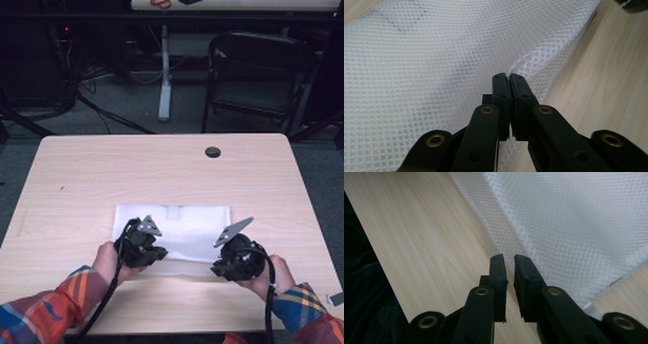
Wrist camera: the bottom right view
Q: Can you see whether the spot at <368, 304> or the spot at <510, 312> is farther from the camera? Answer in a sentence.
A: Of the spot at <368, 304> and the spot at <510, 312>, the more distant from the viewpoint is the spot at <368, 304>.
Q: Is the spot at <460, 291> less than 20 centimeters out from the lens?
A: Yes
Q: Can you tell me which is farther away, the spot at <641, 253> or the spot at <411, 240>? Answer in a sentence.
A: Ranking the spot at <641, 253> and the spot at <411, 240> by depth, the farther comes out as the spot at <411, 240>.
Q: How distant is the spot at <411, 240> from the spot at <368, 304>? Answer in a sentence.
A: A straight line from the spot at <368, 304> to the spot at <411, 240> would be 9.7 centimeters long.
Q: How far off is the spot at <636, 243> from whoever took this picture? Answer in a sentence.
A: From where the picture was taken, the spot at <636, 243> is about 15.3 centimeters away.
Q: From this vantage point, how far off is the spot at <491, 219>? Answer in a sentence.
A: The spot at <491, 219> has a depth from the camera of 17.3 centimeters.
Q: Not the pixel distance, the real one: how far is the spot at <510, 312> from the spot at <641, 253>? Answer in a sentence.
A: The spot at <510, 312> and the spot at <641, 253> sit about 13.9 centimeters from each other.
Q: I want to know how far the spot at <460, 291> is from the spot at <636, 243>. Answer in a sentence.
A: In the real scene, the spot at <460, 291> and the spot at <636, 243> are separated by 18.3 centimeters, point to point.
